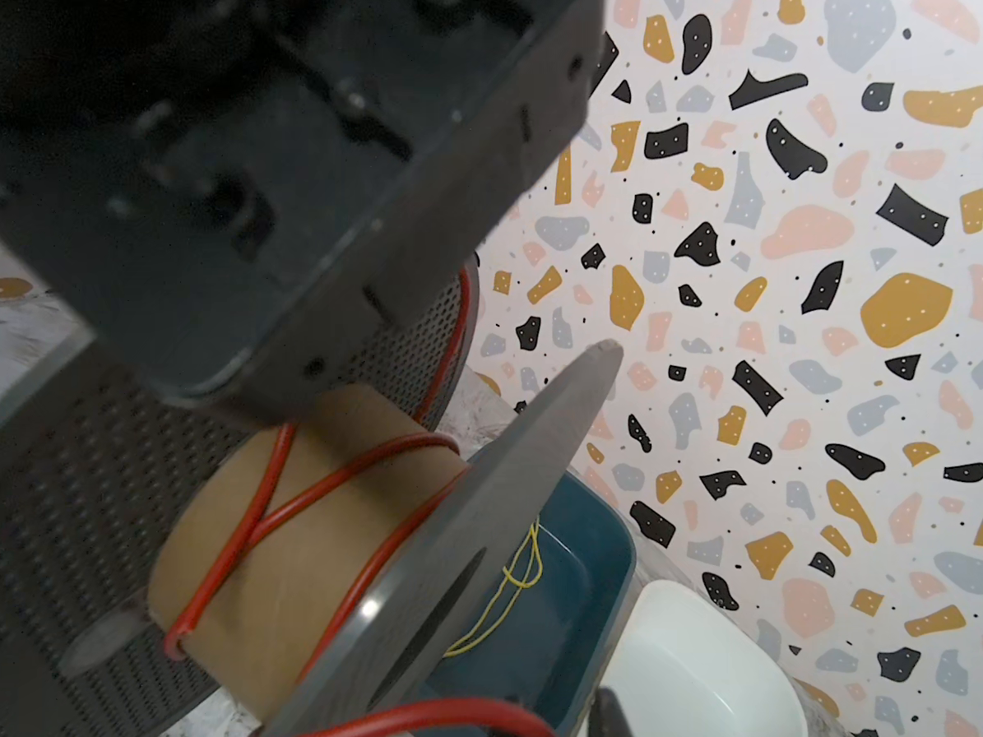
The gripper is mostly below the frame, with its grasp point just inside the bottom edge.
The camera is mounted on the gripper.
the blue bin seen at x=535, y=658 offset from gripper (L/R): Left 1.4 centimeters
the blue bin depth along approach from the fingertips: 24.6 centimeters
